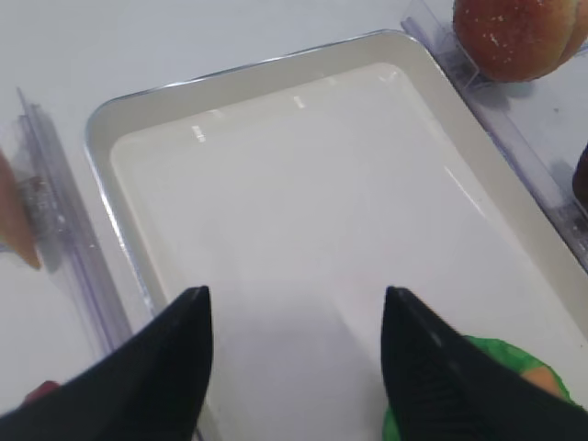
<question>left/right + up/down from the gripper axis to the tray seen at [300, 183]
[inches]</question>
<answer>0.2 inches right, 1.2 inches down</answer>
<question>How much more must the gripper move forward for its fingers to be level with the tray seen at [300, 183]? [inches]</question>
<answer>Around 7.3 inches</answer>
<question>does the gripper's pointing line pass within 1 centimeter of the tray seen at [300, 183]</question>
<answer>Nope</answer>
